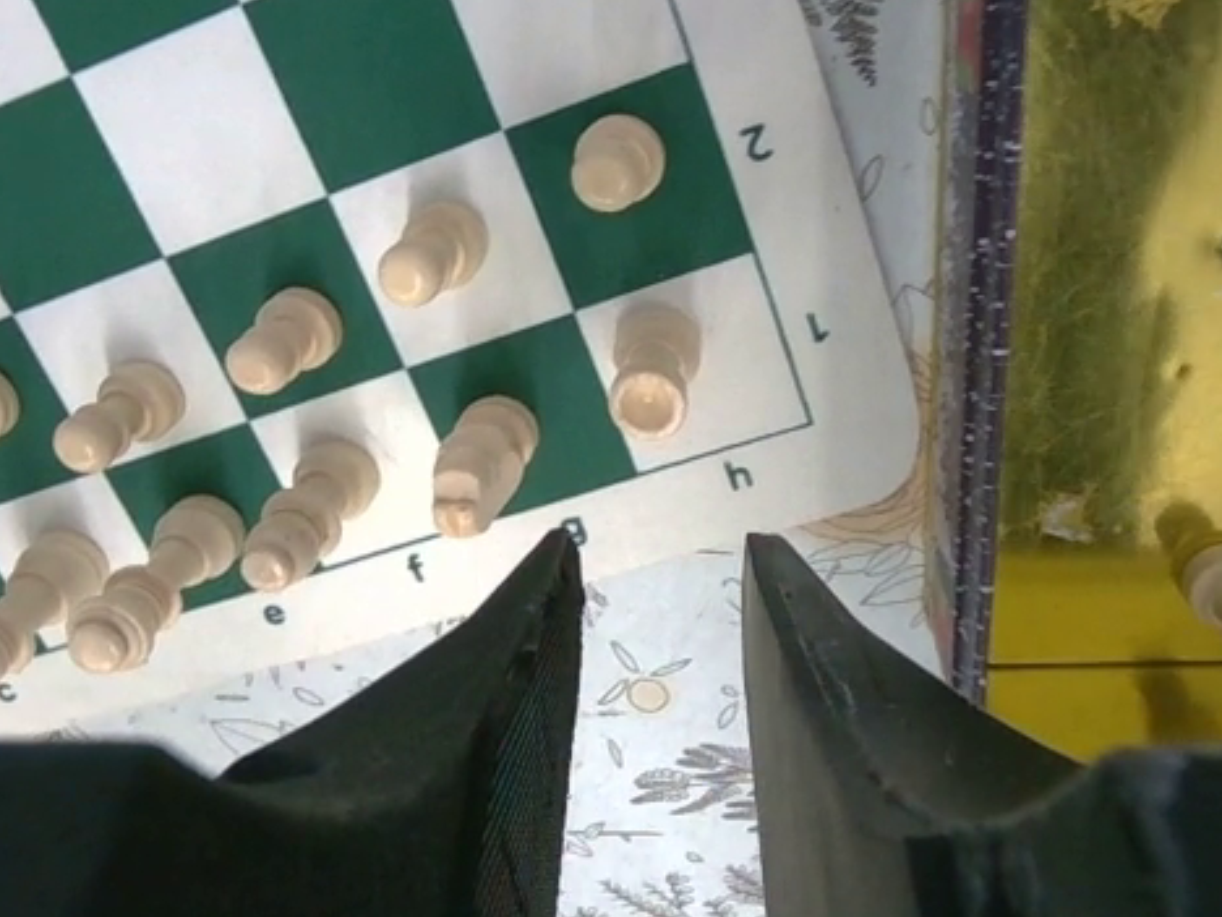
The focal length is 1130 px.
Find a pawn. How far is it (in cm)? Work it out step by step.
Location: (134, 411)
Endpoints: (72, 468), (168, 372)
Size in the image = √((168 - 72)² + (468 - 372)²) = 136 px
Physical size ≈ 2.8 cm
Depth = focal length · physical size / size in the image = 1130 · 2.8 / 136 = 23.3 cm
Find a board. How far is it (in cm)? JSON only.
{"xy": [40, 53], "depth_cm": 20.9}
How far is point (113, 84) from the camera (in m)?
0.211
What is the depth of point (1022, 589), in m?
0.237
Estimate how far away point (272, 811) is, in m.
0.041
